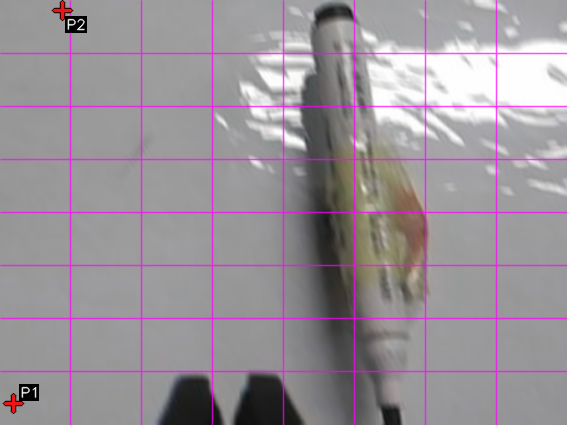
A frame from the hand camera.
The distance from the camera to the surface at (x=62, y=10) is 30.8 centimetres.
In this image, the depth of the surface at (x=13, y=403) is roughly 26.1 centimetres.
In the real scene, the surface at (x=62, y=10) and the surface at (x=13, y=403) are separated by 13.2 centimetres, point to point.
